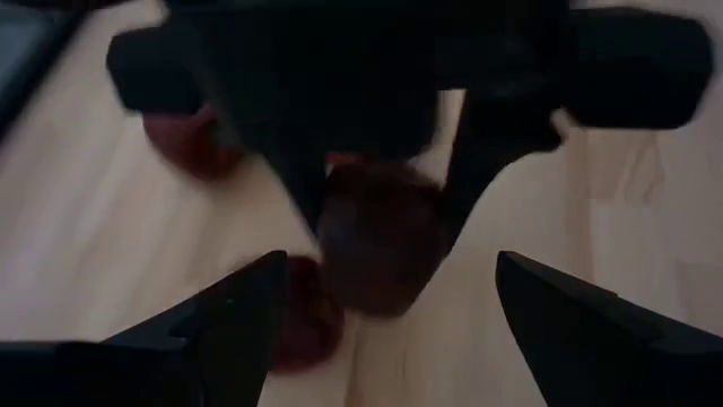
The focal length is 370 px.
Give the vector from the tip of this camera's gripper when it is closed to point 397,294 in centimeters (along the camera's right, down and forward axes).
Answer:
(0.5, 2.1, 5.6)

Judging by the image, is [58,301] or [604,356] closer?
[604,356]

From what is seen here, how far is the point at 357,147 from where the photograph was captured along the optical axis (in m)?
0.080

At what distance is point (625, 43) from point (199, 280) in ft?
0.910

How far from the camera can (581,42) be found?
0.314 feet

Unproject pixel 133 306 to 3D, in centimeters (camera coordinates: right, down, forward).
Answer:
(-17.1, 7.4, 26.9)

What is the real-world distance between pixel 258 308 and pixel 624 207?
0.263 metres

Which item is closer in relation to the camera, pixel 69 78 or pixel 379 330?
pixel 379 330

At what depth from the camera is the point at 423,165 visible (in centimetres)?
28.3

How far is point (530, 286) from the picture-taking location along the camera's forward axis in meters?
0.088

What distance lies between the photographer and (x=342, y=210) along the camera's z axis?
15.9 cm

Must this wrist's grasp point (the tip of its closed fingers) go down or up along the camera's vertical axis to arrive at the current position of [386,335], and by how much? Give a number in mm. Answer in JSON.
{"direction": "down", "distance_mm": 64}

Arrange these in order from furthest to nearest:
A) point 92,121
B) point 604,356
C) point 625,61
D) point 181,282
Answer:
point 92,121, point 181,282, point 625,61, point 604,356

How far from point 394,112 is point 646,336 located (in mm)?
59

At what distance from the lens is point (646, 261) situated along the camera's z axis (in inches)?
9.19

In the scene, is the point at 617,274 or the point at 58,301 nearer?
the point at 617,274

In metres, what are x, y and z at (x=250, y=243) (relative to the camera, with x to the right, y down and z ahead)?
(-0.086, 0.028, 0.277)

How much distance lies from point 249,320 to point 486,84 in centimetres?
6.8

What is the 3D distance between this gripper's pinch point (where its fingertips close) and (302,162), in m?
0.067

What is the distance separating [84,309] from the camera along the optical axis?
27.3cm

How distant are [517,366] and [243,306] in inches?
7.91

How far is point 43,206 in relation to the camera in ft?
1.046

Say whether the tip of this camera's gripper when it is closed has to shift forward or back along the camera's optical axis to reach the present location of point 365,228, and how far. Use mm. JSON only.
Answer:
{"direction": "forward", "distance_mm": 45}

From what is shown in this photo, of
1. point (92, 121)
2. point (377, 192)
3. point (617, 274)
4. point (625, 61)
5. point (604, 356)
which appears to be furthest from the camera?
point (92, 121)

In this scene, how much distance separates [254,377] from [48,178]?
0.369 metres

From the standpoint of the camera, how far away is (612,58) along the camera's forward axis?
3.74 inches

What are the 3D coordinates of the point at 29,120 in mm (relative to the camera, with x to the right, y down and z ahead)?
(-337, -87, 365)
